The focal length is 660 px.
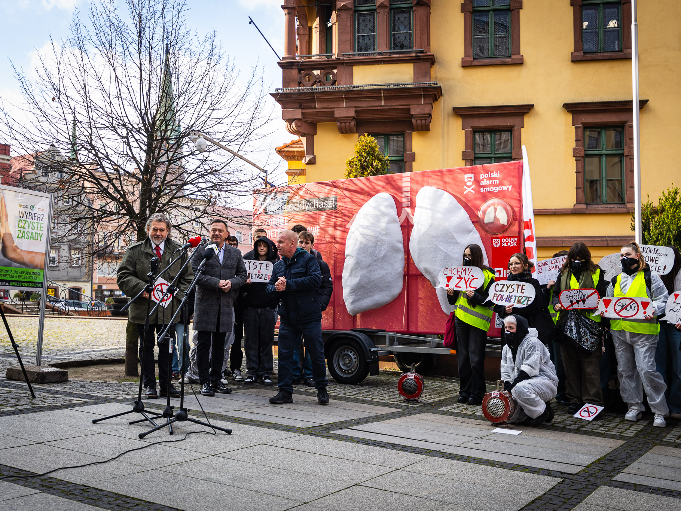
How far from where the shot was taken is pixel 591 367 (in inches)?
316

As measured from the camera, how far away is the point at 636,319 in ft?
24.6

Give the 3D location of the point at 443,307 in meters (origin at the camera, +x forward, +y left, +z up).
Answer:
(9.96, -1.55, -0.79)

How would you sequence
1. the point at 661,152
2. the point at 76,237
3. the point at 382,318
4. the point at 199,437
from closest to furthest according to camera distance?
1. the point at 199,437
2. the point at 382,318
3. the point at 76,237
4. the point at 661,152

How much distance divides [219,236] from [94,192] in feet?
12.7

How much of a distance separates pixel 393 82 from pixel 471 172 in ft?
25.6

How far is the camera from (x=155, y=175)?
1152 cm

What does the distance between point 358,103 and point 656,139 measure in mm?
7331

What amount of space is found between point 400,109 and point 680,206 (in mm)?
7001

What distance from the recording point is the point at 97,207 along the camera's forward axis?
491 inches

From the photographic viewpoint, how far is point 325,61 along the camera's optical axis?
17225 millimetres

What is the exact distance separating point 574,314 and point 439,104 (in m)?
9.95

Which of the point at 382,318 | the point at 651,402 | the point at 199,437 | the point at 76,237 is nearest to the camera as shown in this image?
the point at 199,437

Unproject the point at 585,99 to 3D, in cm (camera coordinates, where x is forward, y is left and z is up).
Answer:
(1632, -609, 388)

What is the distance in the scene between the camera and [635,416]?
24.9ft

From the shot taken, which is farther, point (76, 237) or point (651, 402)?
point (76, 237)

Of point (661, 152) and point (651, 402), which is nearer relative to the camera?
point (651, 402)

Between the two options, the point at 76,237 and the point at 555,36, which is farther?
the point at 555,36

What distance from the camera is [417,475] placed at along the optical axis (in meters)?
4.78

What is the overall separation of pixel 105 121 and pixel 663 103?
12.8 metres

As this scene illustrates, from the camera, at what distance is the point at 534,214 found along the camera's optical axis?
1627cm

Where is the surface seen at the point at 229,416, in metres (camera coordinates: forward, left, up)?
(6.97, 1.16, -1.69)

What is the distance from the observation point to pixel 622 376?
7.73 metres
